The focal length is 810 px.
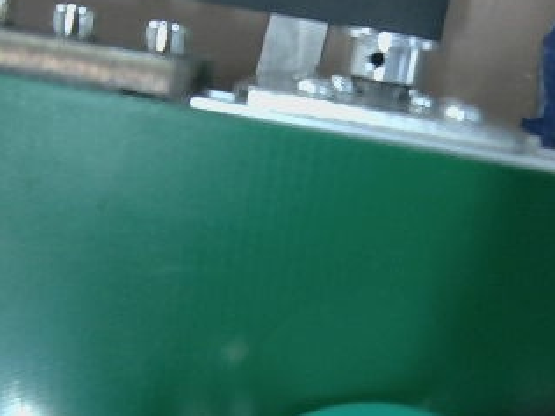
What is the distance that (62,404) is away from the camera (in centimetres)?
14.3

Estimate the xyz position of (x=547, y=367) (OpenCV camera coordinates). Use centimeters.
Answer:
(4.6, 2.7, 13.7)

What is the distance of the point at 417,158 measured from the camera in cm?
12.8

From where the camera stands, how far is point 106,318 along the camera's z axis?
0.456 feet

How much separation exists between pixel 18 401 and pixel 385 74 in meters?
0.09

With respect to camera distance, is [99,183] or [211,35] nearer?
[99,183]

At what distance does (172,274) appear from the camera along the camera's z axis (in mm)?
136

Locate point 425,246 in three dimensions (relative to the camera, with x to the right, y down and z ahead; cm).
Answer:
(2.4, 0.6, 13.3)

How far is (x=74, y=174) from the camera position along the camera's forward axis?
0.13 metres

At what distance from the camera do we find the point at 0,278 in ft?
0.45

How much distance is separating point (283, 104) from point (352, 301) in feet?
0.11

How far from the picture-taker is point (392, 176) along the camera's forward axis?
0.13m

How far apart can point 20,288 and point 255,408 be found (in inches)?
1.77

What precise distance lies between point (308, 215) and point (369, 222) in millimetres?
10

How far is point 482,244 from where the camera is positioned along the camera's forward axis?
0.13 m

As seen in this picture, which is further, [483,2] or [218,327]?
[483,2]

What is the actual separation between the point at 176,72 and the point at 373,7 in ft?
0.14

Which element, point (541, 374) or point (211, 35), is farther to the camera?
point (211, 35)

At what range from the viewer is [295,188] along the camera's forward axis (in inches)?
5.16

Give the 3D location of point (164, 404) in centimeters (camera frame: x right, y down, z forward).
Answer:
(-2.0, 3.5, 14.2)
